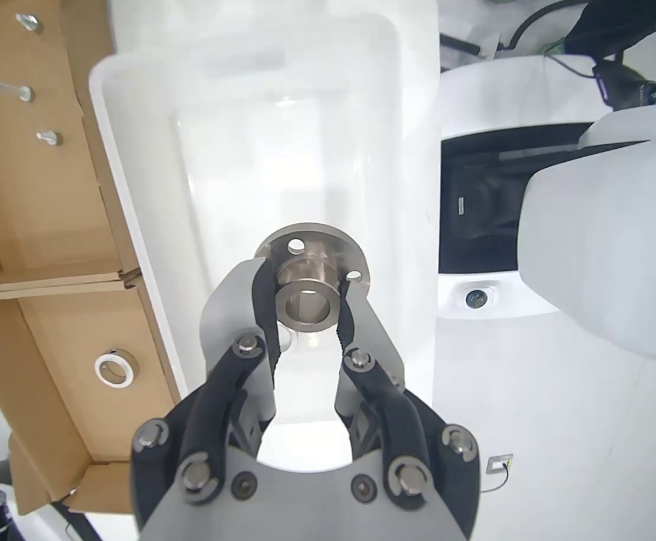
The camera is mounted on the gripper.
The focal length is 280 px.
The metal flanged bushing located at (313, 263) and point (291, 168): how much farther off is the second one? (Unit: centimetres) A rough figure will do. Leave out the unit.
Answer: 16
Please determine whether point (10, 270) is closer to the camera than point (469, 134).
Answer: Yes.
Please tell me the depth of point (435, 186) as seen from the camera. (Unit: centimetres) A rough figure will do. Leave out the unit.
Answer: 29
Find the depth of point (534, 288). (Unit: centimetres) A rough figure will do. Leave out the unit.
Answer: 35
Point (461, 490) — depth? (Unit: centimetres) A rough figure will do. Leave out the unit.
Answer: 6
